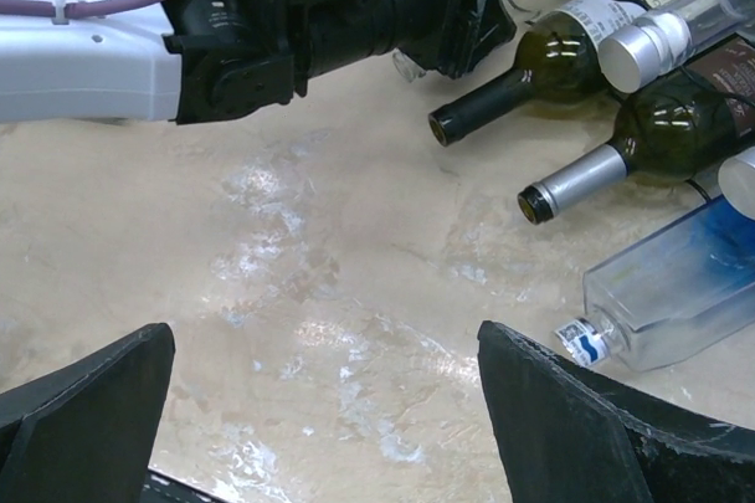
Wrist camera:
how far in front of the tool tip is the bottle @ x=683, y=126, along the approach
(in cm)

22.4 cm

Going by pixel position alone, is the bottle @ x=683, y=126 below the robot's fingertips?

No

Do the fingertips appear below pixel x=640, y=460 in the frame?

No

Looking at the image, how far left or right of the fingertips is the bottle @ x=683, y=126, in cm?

Right by 23.5 cm

